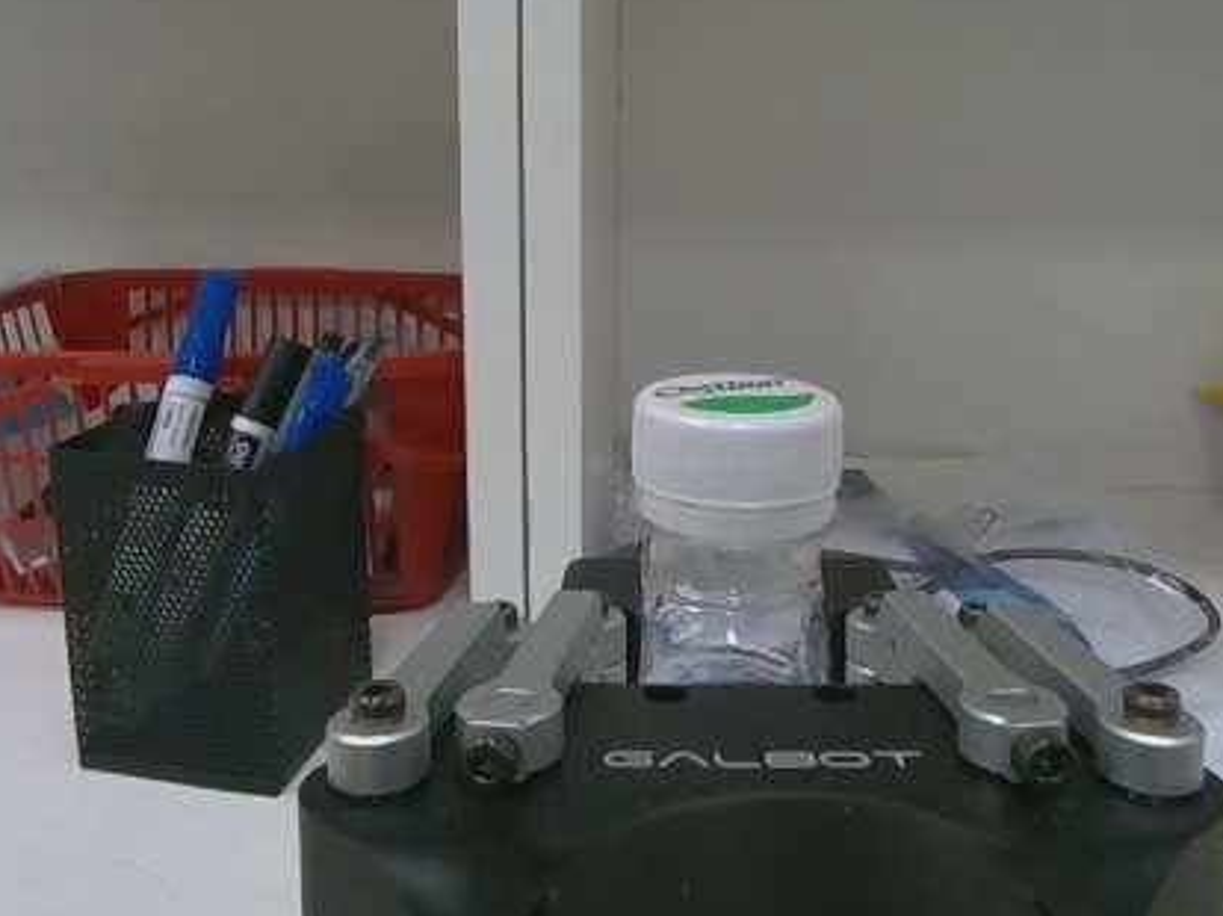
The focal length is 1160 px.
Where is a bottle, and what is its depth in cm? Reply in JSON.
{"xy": [734, 450], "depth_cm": 16.7}
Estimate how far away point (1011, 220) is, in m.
0.61
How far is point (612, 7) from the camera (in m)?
0.51
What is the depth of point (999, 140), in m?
0.60
